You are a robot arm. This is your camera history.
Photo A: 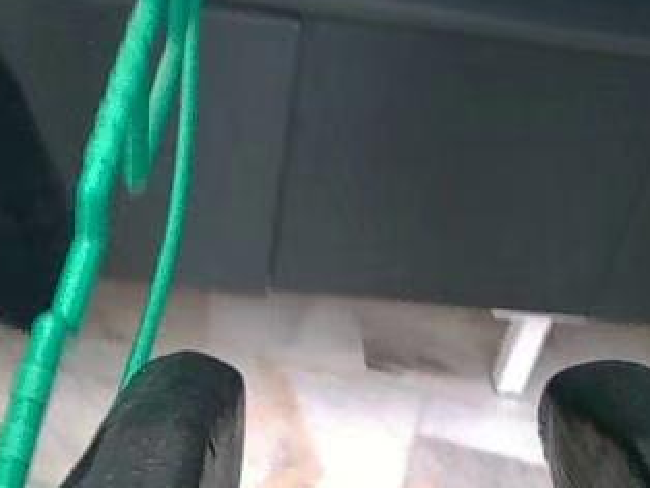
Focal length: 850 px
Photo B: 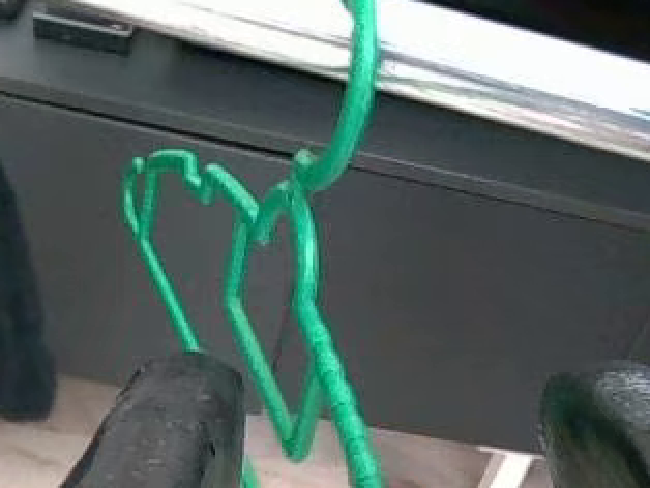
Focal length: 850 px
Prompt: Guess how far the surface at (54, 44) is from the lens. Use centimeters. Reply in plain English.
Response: The distance from the camera to the surface at (54, 44) is 82.9 centimeters.

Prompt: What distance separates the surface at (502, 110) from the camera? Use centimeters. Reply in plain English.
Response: Seen from the camera, the surface at (502, 110) lies at a depth of 19.8 centimeters.

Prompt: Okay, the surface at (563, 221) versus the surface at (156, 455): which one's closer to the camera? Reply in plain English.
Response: Of the surface at (156, 455) and the surface at (563, 221), the one nearer the lens is the surface at (156, 455).

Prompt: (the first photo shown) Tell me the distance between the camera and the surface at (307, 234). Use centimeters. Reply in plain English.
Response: Measured from the camera, the surface at (307, 234) is 90.3 centimeters away.

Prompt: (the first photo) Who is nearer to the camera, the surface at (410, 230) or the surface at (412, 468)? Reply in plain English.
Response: In the comparison between the surface at (410, 230) and the surface at (412, 468), the closer to the camera is the surface at (410, 230).

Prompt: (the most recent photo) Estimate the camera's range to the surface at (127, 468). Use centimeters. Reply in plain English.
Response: The surface at (127, 468) appears at a camera distance of 6.8 centimeters.

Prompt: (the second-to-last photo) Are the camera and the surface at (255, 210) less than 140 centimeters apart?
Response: yes

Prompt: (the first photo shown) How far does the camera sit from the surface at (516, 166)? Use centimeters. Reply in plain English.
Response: Seen from the camera, the surface at (516, 166) lies at a depth of 85.5 centimeters.

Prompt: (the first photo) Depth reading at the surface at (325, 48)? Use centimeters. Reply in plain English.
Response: Along the camera's viewing axis, the surface at (325, 48) is 79.4 centimeters out.

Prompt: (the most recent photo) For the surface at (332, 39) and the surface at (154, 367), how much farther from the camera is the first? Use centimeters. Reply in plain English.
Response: Seen from the camera, the surface at (332, 39) lies further off than the surface at (154, 367) by about 10.5 centimeters.

